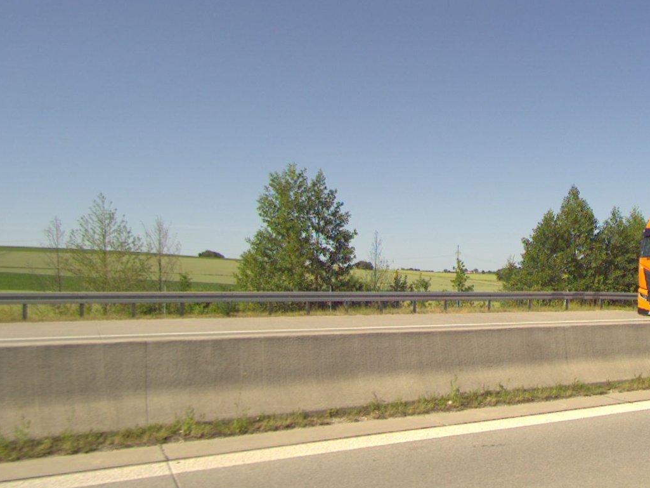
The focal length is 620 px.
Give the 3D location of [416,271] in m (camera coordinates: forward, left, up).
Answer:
(29.70, -4.42, -1.27)

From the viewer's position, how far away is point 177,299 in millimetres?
23479

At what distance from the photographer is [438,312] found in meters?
20.8

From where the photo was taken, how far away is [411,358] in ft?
22.8

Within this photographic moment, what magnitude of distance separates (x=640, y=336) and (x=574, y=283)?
870 inches

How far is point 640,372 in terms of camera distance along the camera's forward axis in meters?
7.82

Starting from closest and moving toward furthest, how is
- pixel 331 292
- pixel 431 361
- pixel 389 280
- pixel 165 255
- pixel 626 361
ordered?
1. pixel 431 361
2. pixel 626 361
3. pixel 331 292
4. pixel 165 255
5. pixel 389 280

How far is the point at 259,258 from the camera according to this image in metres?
25.0

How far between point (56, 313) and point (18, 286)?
3.74 ft

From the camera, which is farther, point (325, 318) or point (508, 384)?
point (325, 318)

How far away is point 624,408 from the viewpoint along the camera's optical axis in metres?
6.18

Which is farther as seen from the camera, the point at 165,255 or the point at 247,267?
the point at 247,267

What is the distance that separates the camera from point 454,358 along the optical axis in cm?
708

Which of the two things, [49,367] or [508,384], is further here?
[508,384]

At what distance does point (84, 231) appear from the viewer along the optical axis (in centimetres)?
2389

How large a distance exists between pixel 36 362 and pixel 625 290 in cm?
2614

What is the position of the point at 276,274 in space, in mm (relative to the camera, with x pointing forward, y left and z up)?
(27565, 1984, -1270)

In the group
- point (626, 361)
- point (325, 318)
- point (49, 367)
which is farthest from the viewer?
point (325, 318)

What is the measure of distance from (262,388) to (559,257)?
86.1ft

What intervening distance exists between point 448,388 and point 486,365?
2.42ft

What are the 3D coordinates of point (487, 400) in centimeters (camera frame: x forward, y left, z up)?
(668, -179, -167)

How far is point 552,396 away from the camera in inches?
268

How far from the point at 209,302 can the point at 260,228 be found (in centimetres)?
339
